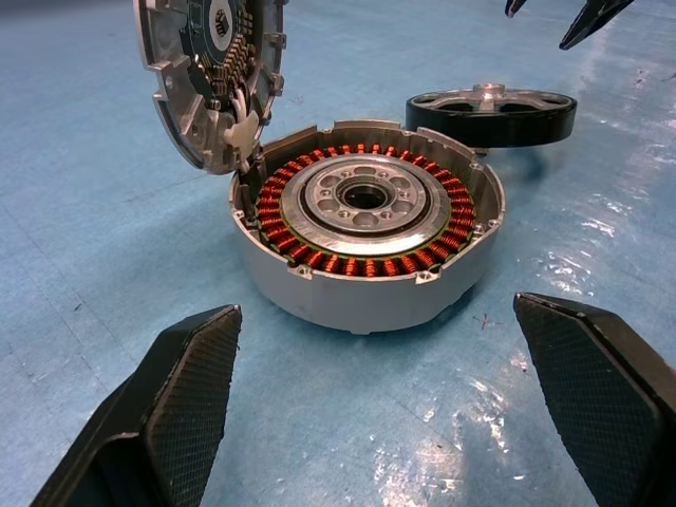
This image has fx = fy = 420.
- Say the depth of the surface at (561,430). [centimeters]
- approximately 8.6 centimeters
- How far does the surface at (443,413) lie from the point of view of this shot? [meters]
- approximately 0.116 meters
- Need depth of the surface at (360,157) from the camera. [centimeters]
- approximately 16.6 centimeters
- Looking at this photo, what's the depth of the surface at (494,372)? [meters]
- approximately 0.125 meters
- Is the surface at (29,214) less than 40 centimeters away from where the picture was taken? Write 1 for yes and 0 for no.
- 1
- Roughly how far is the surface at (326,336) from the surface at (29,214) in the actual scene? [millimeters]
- approximately 141 millimeters
